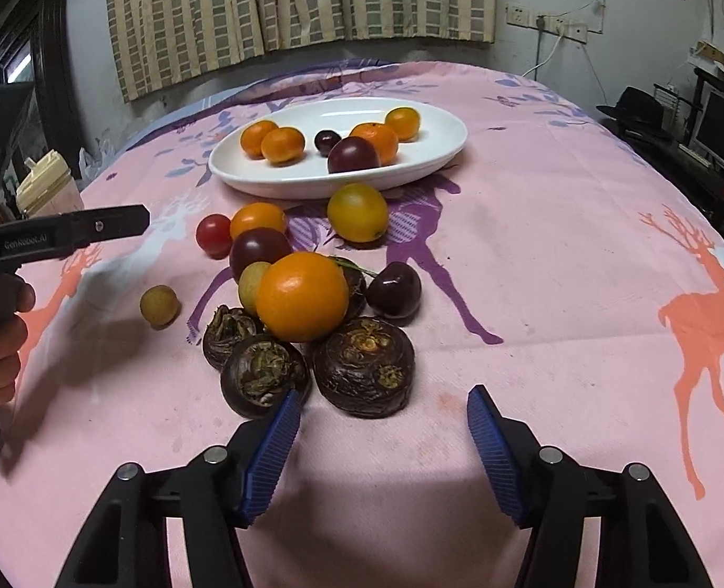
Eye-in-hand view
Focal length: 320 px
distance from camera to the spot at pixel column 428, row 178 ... 10.0 inches
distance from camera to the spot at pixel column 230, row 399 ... 4.7 inches
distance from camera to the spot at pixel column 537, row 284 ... 6.6 inches
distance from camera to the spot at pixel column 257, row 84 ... 20.4 inches
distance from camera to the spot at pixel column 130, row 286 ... 8.2 inches
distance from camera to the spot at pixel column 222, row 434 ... 5.0 inches
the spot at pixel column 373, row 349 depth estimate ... 4.9 inches
